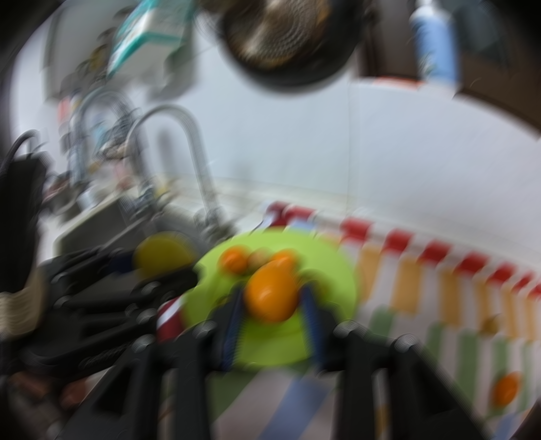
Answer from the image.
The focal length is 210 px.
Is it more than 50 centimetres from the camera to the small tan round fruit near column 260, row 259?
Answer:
no
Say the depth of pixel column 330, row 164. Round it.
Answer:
Its depth is about 30 centimetres.
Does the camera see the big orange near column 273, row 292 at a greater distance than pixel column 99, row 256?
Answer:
no
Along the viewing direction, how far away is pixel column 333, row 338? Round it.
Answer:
7 centimetres.
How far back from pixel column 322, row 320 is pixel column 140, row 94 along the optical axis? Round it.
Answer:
Approximately 37 centimetres.
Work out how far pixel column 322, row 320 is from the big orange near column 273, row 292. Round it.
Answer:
Somewhere around 4 centimetres.
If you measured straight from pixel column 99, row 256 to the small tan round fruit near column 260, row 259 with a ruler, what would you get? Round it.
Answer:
Somewhere around 20 centimetres.
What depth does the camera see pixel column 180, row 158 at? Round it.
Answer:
Approximately 50 centimetres.
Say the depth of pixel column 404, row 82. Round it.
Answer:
Roughly 20 centimetres.
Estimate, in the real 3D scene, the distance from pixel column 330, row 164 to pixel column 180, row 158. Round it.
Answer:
The distance is about 41 centimetres.
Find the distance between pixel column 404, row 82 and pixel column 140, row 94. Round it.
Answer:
I get 69 centimetres.
